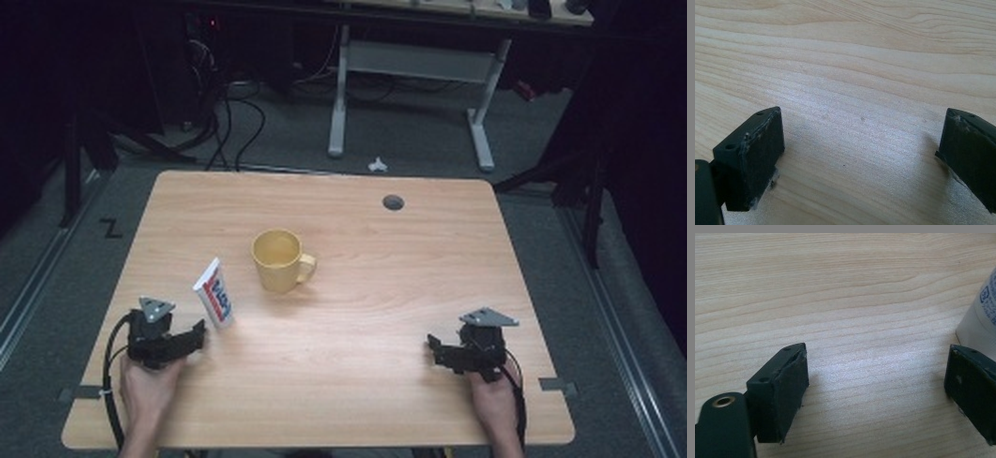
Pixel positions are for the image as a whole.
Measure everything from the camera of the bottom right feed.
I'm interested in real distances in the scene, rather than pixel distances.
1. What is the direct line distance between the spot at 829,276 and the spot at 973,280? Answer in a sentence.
The real-world distance between the spot at 829,276 and the spot at 973,280 is approximately 10.0 cm.
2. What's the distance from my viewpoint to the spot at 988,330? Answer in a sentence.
The distance between the camera and the spot at 988,330 comes out to 8.6 cm.
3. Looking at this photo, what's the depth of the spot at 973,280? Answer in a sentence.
The distance from the camera to the spot at 973,280 is 13.6 cm.
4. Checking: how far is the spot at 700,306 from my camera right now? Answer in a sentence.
The depth of the spot at 700,306 is 13.3 cm.
